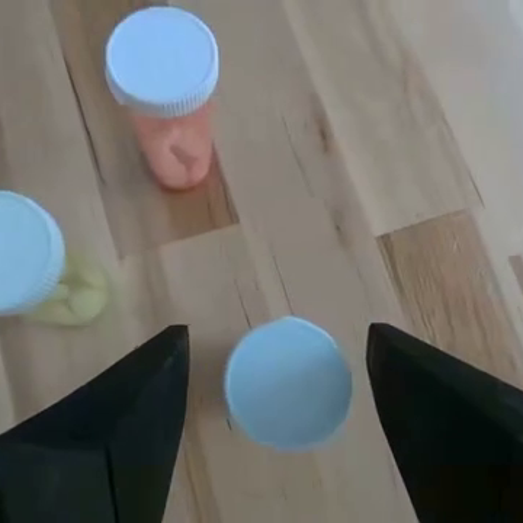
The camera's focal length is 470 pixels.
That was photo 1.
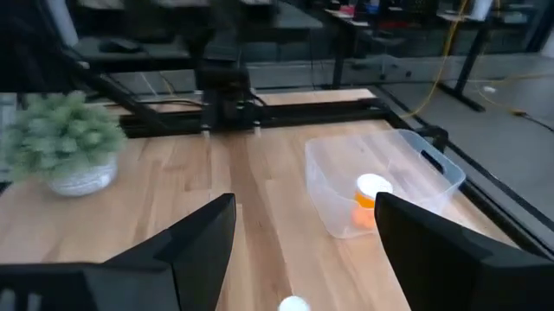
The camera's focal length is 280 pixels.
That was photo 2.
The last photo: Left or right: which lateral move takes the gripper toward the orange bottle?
right
